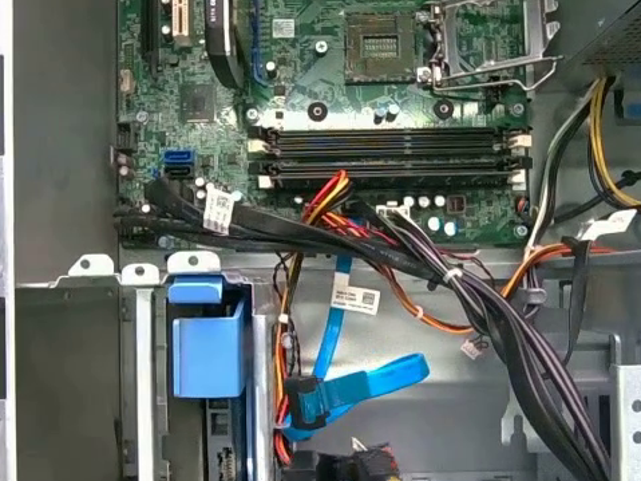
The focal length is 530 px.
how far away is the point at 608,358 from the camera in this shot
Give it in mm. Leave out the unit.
315
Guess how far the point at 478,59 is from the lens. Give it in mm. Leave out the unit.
324
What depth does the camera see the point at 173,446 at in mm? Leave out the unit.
175
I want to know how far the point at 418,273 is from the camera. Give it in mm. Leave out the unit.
263
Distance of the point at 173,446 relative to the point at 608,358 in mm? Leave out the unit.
262
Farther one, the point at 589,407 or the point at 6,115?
point at 589,407
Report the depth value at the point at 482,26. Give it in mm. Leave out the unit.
326
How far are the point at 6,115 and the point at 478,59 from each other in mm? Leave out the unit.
258
